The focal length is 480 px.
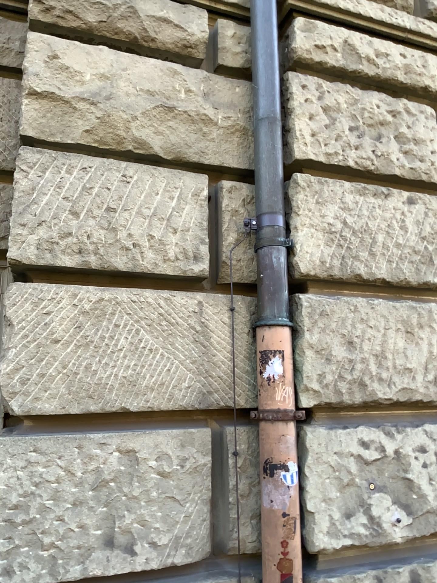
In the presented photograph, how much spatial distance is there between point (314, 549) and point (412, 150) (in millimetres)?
1762

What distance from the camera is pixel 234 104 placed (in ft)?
7.07

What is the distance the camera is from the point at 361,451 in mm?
1810

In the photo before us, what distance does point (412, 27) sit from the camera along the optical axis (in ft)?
8.20

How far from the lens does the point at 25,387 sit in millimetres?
1575

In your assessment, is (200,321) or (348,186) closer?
(200,321)

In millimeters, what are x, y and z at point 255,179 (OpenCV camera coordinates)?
(156, -438, 2006)

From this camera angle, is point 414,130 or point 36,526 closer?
point 36,526

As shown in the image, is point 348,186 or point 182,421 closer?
point 182,421

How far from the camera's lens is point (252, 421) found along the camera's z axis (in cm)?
185

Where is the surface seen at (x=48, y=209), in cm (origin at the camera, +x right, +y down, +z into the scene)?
(-61, -27, 173)

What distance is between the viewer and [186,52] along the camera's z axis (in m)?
2.12

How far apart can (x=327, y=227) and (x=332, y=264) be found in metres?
0.15

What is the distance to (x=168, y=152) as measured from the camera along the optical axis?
6.58 ft

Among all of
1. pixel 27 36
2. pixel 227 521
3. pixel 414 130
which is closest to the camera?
pixel 227 521

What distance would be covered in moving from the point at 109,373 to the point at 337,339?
0.87 metres

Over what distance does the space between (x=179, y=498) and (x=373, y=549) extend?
794 mm

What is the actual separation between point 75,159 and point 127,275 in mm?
480

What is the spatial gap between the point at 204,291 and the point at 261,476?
735 millimetres

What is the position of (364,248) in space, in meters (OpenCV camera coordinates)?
(0.62, -0.16, 2.04)

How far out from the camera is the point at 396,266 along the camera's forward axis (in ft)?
6.81

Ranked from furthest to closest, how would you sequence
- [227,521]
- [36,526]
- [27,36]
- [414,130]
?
[414,130]
[27,36]
[227,521]
[36,526]

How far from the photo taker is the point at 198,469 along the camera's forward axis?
5.71ft
